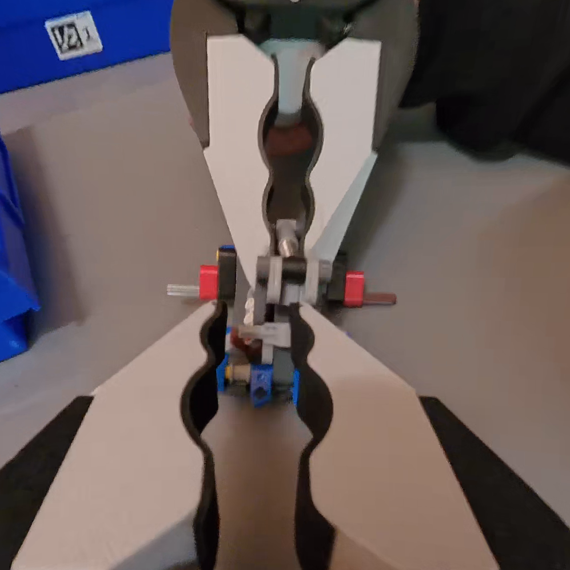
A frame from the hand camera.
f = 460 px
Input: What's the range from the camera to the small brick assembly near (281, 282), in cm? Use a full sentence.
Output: Along the camera's viewing axis, the small brick assembly near (281, 282) is 15.1 centimeters out.
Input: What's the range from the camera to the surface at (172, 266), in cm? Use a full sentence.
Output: Along the camera's viewing axis, the surface at (172, 266) is 24.2 centimeters out.
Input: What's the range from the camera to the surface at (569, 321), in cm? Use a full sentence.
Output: Along the camera's viewing axis, the surface at (569, 321) is 20.0 centimeters out.
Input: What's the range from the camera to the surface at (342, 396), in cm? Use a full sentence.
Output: Along the camera's viewing axis, the surface at (342, 396) is 9.5 centimeters out.
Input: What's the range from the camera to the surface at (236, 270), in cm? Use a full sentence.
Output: Along the camera's viewing axis, the surface at (236, 270) is 20.8 centimeters out.
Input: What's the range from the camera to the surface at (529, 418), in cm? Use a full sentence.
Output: Along the camera's viewing axis, the surface at (529, 418) is 17.2 centimeters out.
